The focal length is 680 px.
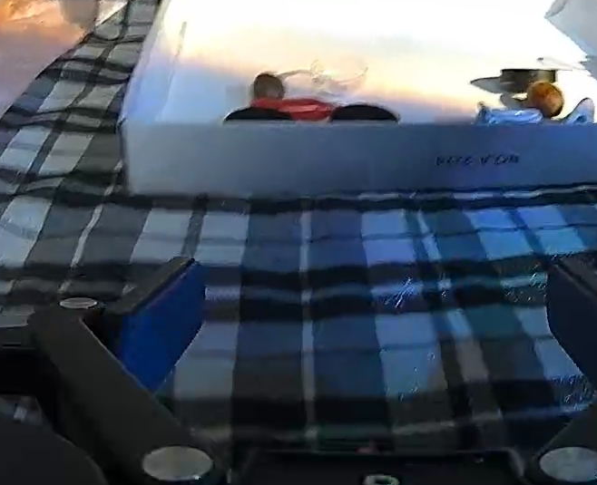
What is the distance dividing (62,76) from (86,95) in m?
0.033

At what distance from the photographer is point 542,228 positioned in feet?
0.886

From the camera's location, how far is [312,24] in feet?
1.460

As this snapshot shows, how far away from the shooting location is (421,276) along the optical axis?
0.249 m

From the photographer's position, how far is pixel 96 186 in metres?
0.294

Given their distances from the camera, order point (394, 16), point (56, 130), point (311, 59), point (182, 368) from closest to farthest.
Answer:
point (182, 368)
point (56, 130)
point (311, 59)
point (394, 16)

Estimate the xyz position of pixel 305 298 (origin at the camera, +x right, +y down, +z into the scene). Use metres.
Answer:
(0.002, 0.020, 0.243)

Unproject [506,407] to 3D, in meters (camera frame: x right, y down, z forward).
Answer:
(0.062, 0.053, 0.199)

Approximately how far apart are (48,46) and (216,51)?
0.126 metres

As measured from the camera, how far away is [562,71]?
39.7cm

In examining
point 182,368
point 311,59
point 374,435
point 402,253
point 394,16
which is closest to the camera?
point 374,435

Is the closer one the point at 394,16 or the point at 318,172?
the point at 318,172

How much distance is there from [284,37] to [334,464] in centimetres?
39.1

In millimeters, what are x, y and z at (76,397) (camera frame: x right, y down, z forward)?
(-27, 20, 78)

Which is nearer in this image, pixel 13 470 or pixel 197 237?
pixel 13 470

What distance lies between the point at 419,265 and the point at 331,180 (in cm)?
5.8

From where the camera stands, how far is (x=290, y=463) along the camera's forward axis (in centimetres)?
6.8

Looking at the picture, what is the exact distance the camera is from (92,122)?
1.109 feet

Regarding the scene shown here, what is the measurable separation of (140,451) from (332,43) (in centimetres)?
38.5

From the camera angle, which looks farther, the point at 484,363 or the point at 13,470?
the point at 484,363

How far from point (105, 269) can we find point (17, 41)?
272 millimetres

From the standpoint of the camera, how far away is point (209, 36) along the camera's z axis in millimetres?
427

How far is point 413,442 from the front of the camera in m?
0.193
